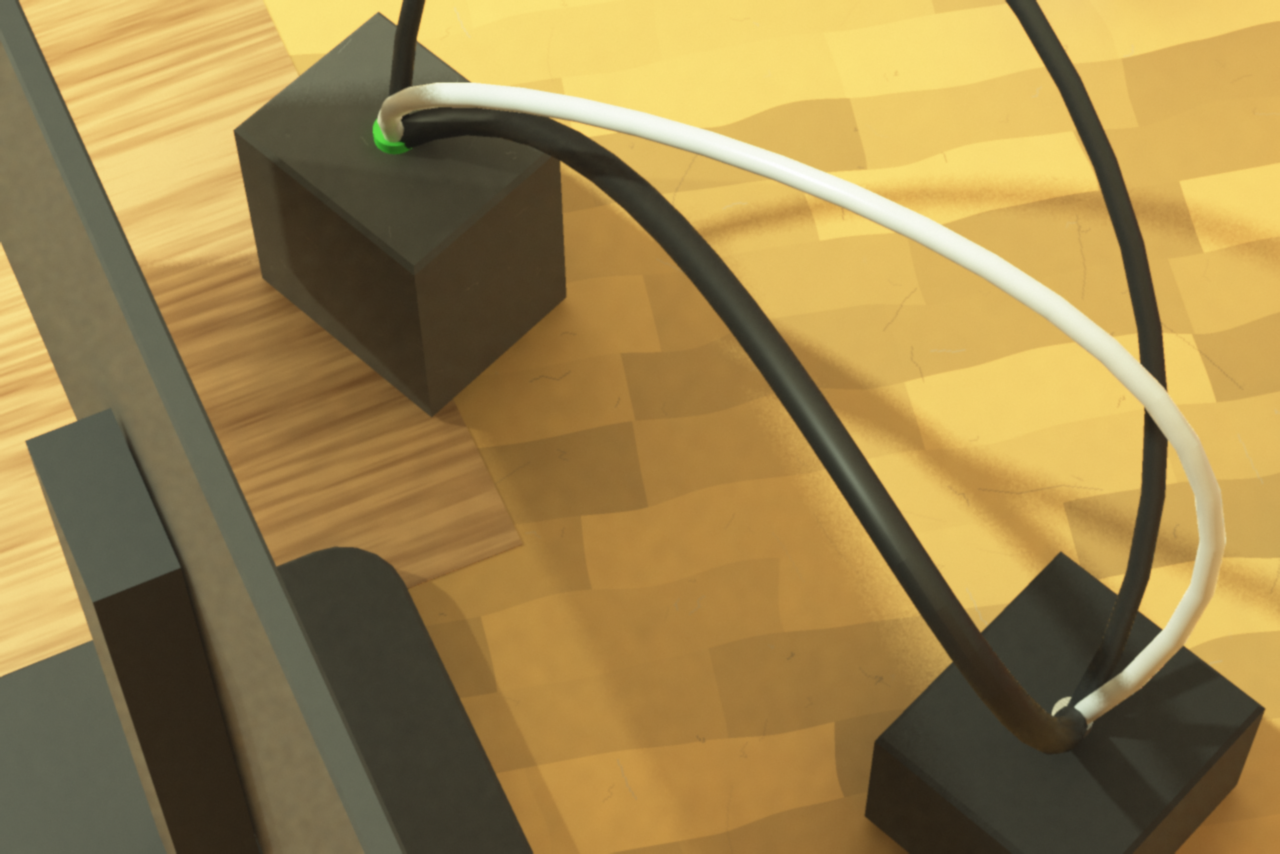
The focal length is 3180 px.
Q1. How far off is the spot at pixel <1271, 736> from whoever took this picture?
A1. approx. 113 cm

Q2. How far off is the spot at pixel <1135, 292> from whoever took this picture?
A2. approx. 99 cm

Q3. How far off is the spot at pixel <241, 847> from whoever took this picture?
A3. approx. 101 cm

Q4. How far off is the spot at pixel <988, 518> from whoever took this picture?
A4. approx. 118 cm

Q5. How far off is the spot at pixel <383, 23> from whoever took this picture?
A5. approx. 117 cm

